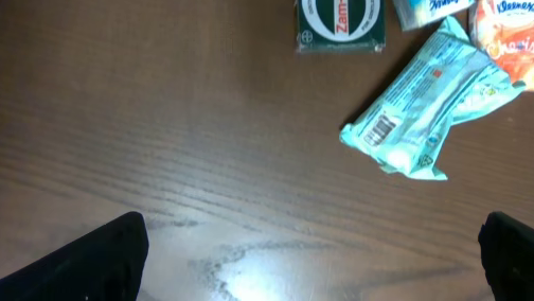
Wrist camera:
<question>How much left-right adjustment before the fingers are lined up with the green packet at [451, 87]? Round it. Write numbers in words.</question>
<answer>ten centimetres right</answer>
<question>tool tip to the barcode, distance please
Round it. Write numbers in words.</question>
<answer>sixteen centimetres</answer>
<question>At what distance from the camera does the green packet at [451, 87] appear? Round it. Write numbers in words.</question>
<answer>twenty-four centimetres</answer>
